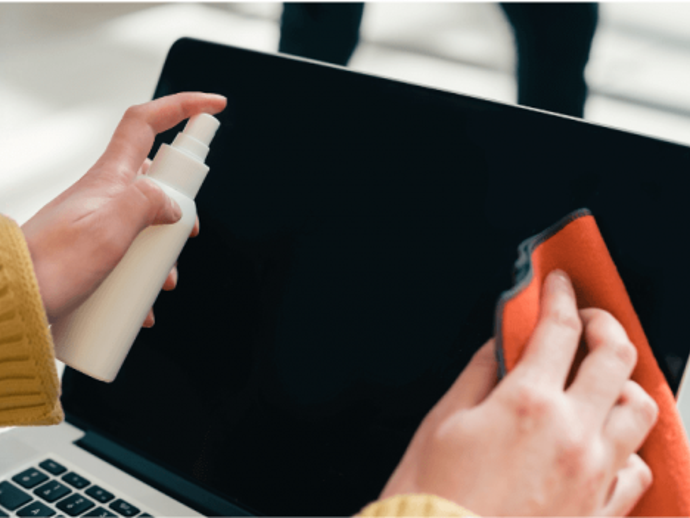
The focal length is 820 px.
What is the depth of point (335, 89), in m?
0.487
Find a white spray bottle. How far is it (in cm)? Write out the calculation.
Pixel: (140, 264)
Opposite edges: (81, 371), (214, 120)
Apparent span = √((214 − 81)² + (371 − 120)²) = 284 px
True span ≈ 14.8 cm
Distance from the camera = focal length × true span / apparent span = 820 × 14.8 / 284 = 42.7 cm
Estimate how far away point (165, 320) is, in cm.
51.6
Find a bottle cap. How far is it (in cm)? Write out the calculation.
Pixel: (186, 157)
Opposite edges: (170, 186), (210, 115)
Apparent span = √((210 − 170)² + (186 − 115)²) = 81 px
True span ≈ 4.3 cm
Distance from the camera = focal length × true span / apparent span = 820 × 4.3 / 81 = 43.5 cm
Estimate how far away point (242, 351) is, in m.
0.495
